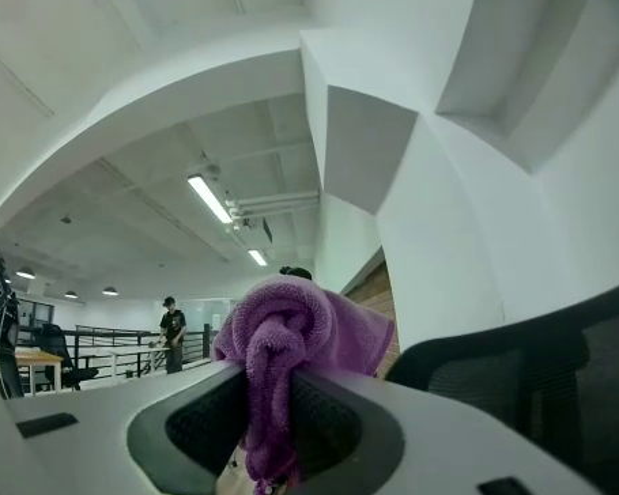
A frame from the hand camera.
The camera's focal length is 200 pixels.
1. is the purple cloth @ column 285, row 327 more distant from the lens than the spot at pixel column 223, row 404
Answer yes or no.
Yes.
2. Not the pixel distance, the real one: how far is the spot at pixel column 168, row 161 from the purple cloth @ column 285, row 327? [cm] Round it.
310
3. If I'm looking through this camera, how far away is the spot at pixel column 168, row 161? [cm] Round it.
227
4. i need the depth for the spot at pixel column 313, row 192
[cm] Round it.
295
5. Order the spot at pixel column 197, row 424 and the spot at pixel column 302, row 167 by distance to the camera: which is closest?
spot at pixel column 197, row 424
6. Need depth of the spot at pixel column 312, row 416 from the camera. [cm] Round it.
7
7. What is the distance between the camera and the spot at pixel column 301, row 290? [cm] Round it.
10
